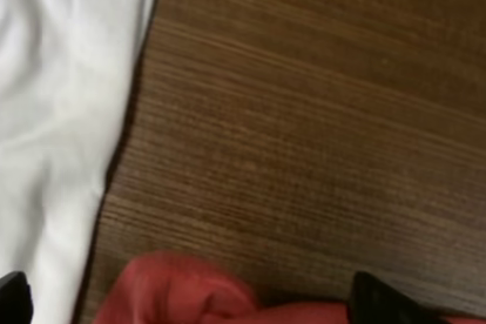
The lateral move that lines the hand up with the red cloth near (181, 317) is 0.3 cm left.
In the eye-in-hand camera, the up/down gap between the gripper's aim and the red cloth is 3.9 cm down.
